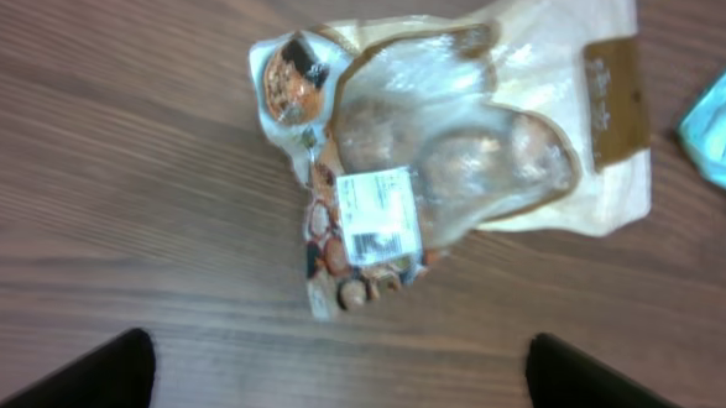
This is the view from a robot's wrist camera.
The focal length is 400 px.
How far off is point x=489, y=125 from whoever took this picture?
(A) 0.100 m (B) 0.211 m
(B)
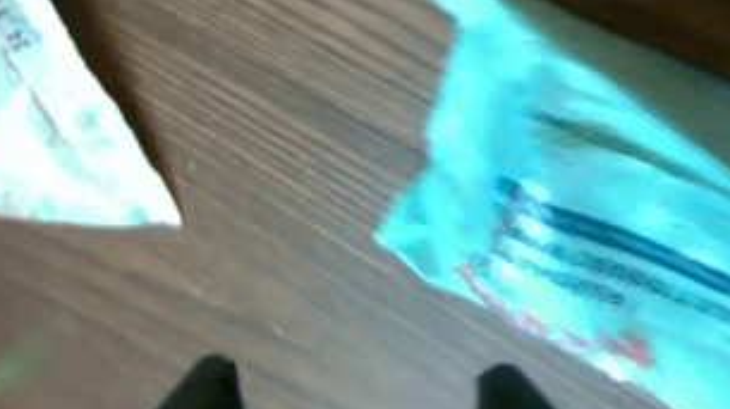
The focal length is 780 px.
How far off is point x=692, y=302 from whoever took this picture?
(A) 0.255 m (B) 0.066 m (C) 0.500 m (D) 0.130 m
(D)
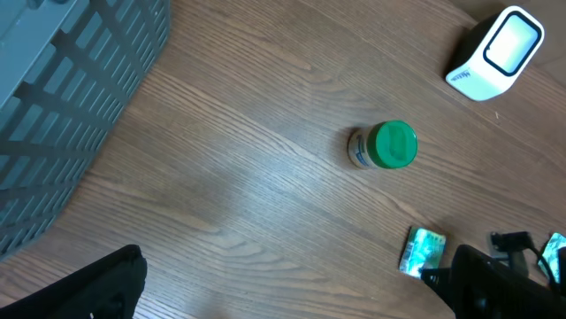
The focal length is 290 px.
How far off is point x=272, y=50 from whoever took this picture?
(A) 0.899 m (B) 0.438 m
(B)
